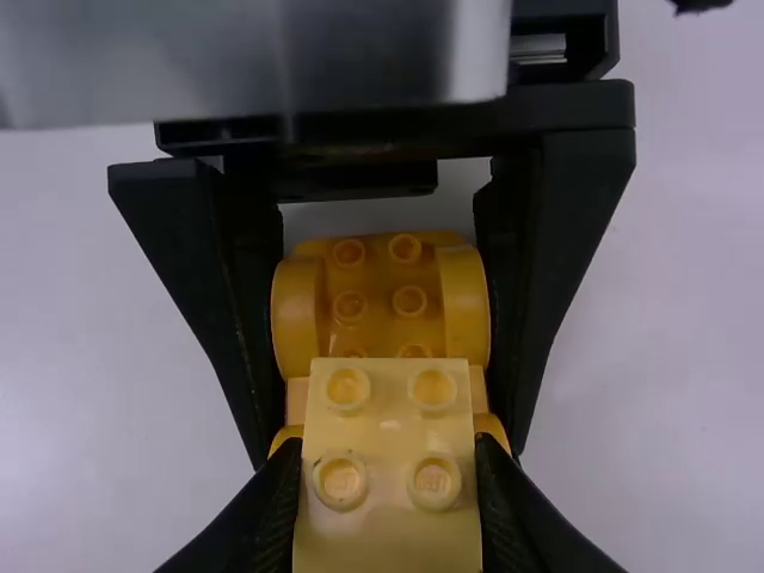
The gap from the gripper tips to the block at (388, 458) is around 0.5 in.
